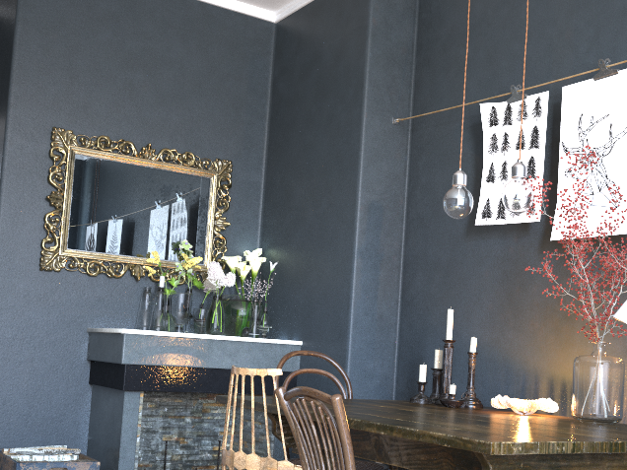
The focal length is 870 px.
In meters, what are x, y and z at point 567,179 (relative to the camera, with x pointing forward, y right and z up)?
(3.49, 1.03, 0.22)

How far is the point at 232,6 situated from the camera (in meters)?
5.44

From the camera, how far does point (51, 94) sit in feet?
16.0

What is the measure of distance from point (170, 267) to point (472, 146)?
1910 mm

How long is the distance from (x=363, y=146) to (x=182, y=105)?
1.28m

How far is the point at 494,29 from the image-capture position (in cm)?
418

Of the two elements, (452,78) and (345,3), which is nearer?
(452,78)

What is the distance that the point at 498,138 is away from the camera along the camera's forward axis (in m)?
3.90

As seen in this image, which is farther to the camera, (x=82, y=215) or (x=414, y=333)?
(x=82, y=215)

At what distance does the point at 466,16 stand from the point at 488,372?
1.78m

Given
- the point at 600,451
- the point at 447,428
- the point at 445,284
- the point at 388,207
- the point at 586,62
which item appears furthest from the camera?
the point at 388,207

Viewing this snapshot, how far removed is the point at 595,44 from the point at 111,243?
277 centimetres

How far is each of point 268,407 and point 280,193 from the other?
2401 mm

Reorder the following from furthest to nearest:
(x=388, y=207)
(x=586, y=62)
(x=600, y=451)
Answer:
(x=388, y=207) > (x=586, y=62) > (x=600, y=451)

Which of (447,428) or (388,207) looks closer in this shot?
(447,428)

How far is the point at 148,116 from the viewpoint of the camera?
202 inches

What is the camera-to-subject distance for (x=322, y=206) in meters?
4.79

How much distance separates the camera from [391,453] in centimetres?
276

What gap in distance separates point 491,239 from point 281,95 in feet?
6.36

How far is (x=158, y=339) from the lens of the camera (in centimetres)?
441

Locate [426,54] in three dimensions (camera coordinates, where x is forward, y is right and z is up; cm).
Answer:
(465, 60, 95)

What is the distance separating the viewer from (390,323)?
14.8 ft

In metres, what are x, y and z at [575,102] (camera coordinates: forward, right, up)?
(3.52, 1.06, 0.54)
